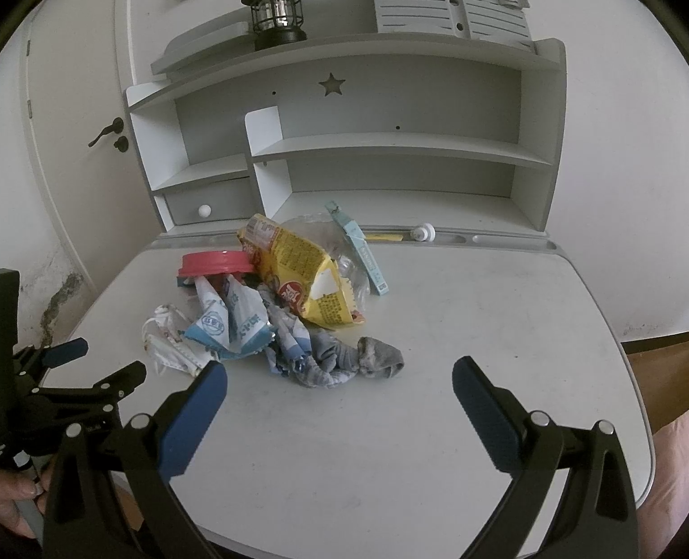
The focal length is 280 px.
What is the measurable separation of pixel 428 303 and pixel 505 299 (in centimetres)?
10.4

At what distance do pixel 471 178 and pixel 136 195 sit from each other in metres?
0.970

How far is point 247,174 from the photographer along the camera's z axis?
43.7cm

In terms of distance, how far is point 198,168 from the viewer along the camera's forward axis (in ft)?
1.706

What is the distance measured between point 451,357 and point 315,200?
16.29 inches

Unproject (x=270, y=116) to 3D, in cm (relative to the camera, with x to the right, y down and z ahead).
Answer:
(-14.1, -31.6, 45.2)

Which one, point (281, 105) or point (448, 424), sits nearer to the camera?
point (448, 424)

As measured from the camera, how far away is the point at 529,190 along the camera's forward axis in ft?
1.437

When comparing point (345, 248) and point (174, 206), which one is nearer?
point (345, 248)

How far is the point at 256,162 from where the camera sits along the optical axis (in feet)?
1.375

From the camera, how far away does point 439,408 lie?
0.212 metres

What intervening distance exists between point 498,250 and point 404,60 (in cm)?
39.4

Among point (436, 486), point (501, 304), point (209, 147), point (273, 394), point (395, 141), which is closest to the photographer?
point (436, 486)

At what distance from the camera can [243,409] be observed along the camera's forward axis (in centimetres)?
22.1

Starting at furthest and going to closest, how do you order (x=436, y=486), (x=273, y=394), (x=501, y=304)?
(x=501, y=304)
(x=273, y=394)
(x=436, y=486)

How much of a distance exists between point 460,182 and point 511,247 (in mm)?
215

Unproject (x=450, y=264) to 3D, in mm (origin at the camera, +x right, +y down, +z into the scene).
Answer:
(148, -21, 365)

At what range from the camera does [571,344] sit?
0.777 ft

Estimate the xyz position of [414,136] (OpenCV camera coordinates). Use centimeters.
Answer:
(13.1, -26.7, 45.5)

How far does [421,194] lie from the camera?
0.546 meters

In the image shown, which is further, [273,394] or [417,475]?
[273,394]

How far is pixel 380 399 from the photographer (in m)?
0.225

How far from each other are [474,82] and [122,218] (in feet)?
3.674
